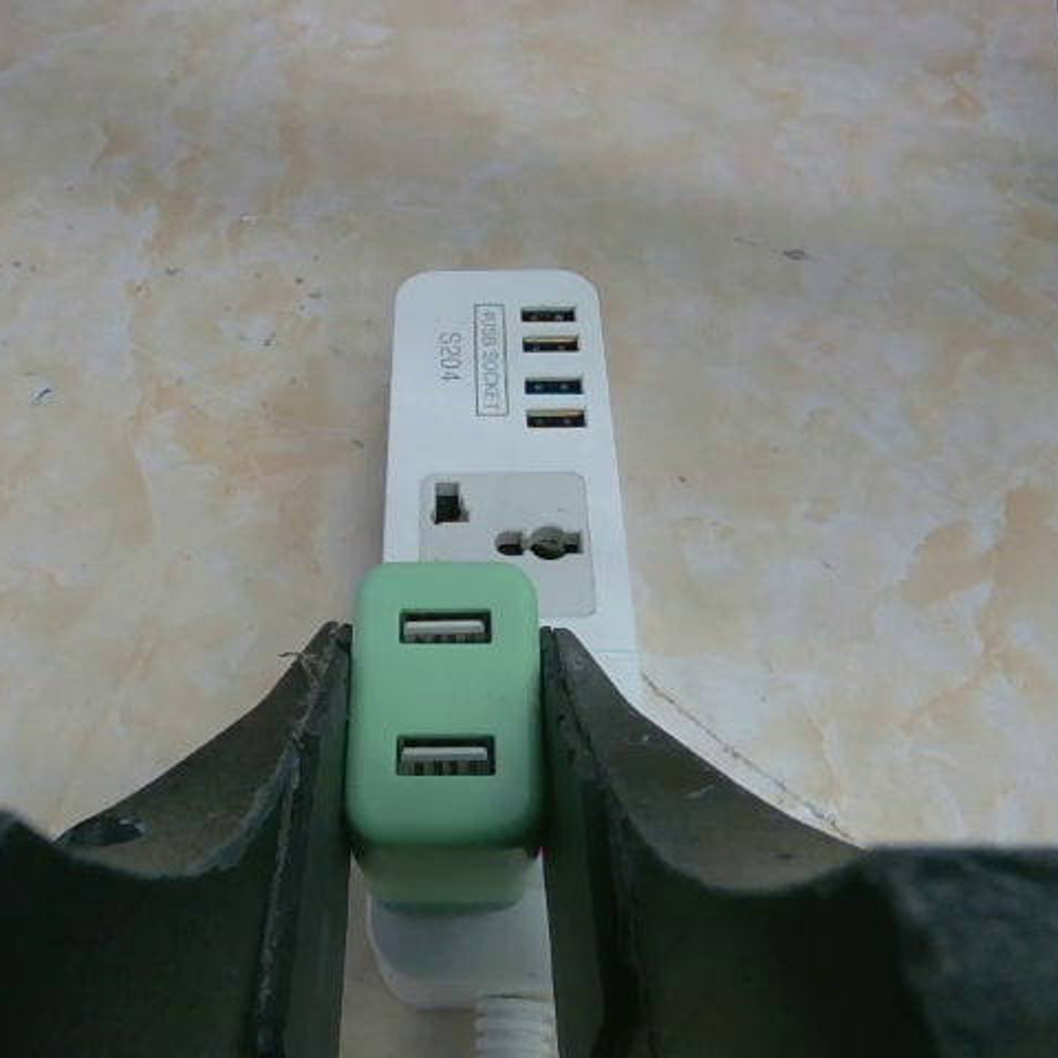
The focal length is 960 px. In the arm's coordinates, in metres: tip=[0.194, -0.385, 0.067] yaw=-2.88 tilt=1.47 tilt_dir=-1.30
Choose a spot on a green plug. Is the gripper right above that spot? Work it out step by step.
Green plug: at (444, 792)
Spot straight below the gripper: (449, 652)
Error right in the picture ≈ 0.000 m
Error up in the picture ≈ -0.029 m
Picture right, in the arm's axes = (cos(yaw), sin(yaw)) = (cos(-2.88), sin(-2.88)) = (-0.966, -0.259)
Picture up, in the arm's axes = (-sin(yaw), cos(yaw)) = (0.259, -0.966)
Move = error right × picture right + error up × picture up = 0.000 × (-0.966, -0.259) + (-0.029) × (0.259, -0.966) = (-0.008, 0.028) m
Target = tip + move = (0.194, -0.385) + (-0.008, 0.028) = (0.186, -0.357) m
Distance to move = √((-0.008)² + 0.028²) = 0.029 m
Lined up (within 0.02 m)? 0.029 ≥ 0.02, so no
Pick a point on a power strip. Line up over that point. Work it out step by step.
Power strip: at (501, 428)
Spot straight below the gripper: (449, 652)
Error right in the picture ≈ 0.010 m
Error up in the picture ≈ 0.066 m
Picture right, in the arm's axes = (cos(yaw), sin(yaw)) = (cos(-2.88), sin(-2.88)) = (-0.966, -0.259)
Picture up, in the arm's axes = (-sin(yaw), cos(yaw)) = (0.259, -0.966)
Move = error right × picture right + error up × picture up = 0.010 × (-0.966, -0.259) + 0.066 × (0.259, -0.966) = (0.007, -0.066) m
Target = tip + move = (0.194, -0.385) + (0.007, -0.066) = (0.201, -0.451) m
Distance to move = √(0.007² + (-0.066)²) = 0.066 m
Lined up already (within 0.02 m)? 0.066 ≥ 0.02, so no
